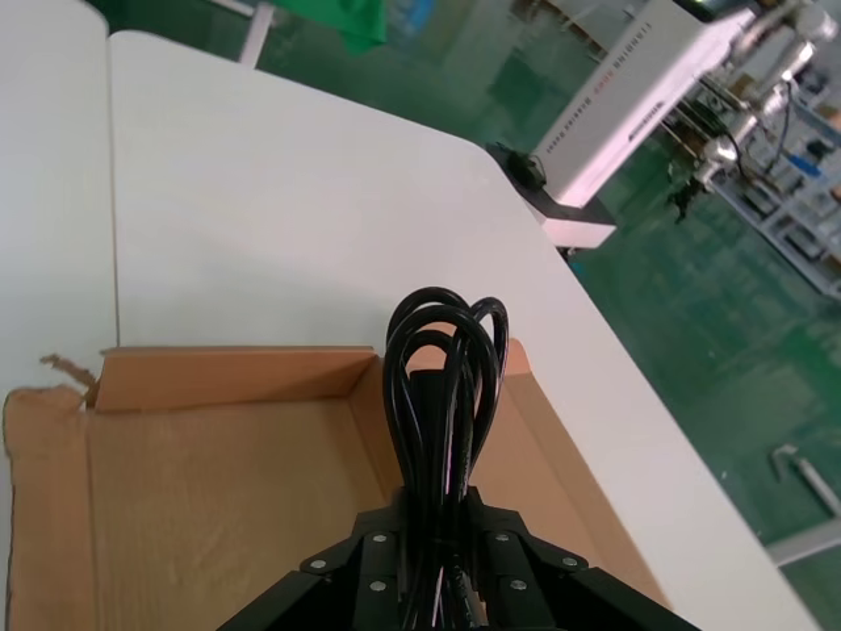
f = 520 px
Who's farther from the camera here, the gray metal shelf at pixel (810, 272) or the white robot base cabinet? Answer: The gray metal shelf, it's more distant.
